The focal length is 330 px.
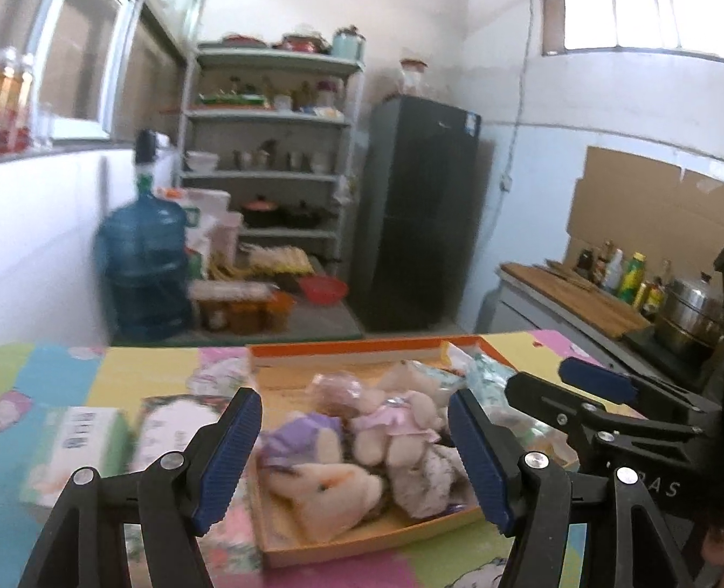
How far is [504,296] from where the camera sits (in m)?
1.256

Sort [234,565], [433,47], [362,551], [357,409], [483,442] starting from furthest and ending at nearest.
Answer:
[433,47], [357,409], [362,551], [234,565], [483,442]

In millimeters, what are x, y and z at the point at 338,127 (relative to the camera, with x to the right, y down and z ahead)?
(-149, -1099, 1999)

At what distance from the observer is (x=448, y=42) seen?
2038 mm

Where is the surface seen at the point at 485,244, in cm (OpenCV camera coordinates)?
(82.6, -33.6, 211.0)

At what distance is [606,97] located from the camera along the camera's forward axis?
3.618ft

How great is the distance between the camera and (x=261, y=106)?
161.9cm

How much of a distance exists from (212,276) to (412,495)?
48.43 inches

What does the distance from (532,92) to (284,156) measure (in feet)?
5.398

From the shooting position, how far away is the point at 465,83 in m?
2.140

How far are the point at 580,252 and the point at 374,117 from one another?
4.972 ft

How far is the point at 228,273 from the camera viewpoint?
128.5 centimetres

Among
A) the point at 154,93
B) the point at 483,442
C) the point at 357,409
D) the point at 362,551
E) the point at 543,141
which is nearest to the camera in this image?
the point at 483,442

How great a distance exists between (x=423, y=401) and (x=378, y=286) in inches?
71.42

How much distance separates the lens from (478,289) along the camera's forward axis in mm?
2194

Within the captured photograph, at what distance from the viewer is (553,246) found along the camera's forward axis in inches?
61.95

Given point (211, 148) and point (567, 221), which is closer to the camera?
point (567, 221)

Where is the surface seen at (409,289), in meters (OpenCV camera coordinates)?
(0.306, -0.032, 2.137)

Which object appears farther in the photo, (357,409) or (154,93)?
(154,93)

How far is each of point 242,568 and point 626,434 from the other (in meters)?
0.187

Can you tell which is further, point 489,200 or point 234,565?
point 489,200

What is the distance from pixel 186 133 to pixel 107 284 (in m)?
1.222

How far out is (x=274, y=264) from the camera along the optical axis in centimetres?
138.4
